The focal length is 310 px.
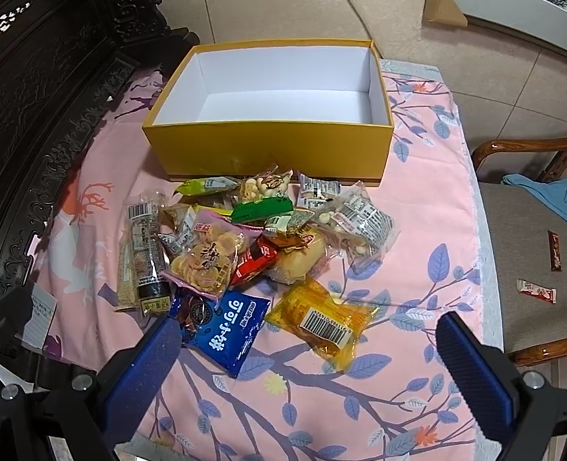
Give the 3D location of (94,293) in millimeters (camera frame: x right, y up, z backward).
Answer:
(-271, -89, -374)

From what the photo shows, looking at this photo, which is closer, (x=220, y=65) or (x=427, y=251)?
(x=427, y=251)

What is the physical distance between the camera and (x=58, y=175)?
42.5 centimetres

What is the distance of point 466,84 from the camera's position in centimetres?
61.2

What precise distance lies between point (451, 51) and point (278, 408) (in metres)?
0.768

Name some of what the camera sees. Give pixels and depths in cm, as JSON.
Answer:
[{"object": "yellow barcoded packet", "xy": [323, 318], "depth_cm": 31.6}, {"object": "yellow box", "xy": [268, 150], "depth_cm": 38.7}, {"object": "pink floral tablecloth", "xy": [416, 209], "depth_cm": 40.7}, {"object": "blue cookie packet", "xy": [232, 325], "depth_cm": 32.8}]

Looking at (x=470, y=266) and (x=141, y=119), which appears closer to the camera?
(x=470, y=266)

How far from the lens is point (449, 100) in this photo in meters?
0.506

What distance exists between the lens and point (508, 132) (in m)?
0.704

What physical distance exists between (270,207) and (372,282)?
0.154 meters

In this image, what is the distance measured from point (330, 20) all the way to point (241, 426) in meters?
0.735

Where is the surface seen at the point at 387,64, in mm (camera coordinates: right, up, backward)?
(227, 376, -595)

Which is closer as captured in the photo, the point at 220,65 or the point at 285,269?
the point at 285,269

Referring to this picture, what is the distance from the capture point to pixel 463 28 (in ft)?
1.592

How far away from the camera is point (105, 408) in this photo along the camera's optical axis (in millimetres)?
60

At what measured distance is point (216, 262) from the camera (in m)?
0.338

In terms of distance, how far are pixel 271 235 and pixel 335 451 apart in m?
0.254

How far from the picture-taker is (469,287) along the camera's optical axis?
1.118 ft
